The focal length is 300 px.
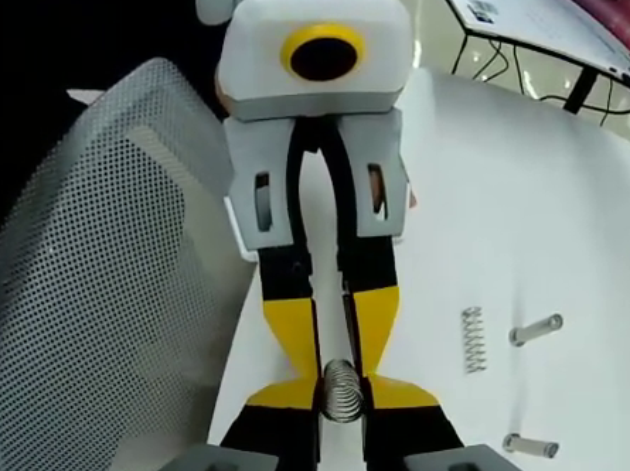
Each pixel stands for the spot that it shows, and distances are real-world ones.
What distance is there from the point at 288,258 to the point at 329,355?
4.61 inches

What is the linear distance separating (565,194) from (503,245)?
0.136 m

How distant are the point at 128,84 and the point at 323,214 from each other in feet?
0.641

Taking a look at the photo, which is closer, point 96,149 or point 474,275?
point 96,149

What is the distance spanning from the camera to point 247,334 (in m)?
0.223

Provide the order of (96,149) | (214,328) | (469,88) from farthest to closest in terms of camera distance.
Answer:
1. (469,88)
2. (214,328)
3. (96,149)

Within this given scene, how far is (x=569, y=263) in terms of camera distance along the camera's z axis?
21.9 centimetres

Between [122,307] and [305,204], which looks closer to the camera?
[122,307]

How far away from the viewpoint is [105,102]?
144mm

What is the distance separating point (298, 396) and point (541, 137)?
1.392 ft

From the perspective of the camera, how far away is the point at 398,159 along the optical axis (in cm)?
13.1

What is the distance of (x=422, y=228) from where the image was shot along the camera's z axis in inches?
9.99

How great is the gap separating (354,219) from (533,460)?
0.244 metres

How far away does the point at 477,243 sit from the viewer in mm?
241

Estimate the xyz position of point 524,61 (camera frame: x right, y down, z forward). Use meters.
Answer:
(0.772, -0.673, 0.780)

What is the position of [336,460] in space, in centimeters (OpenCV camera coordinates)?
(1.3, 15.9, 16.8)

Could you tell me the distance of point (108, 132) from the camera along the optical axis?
154 millimetres

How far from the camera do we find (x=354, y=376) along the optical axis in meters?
0.115

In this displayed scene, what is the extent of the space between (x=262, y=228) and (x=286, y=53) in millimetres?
72

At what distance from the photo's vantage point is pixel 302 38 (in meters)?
0.077

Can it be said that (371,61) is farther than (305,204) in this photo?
No

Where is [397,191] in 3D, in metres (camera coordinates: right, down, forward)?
(0.037, -0.020, 0.130)

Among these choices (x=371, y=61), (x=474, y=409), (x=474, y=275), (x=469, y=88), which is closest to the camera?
(x=371, y=61)
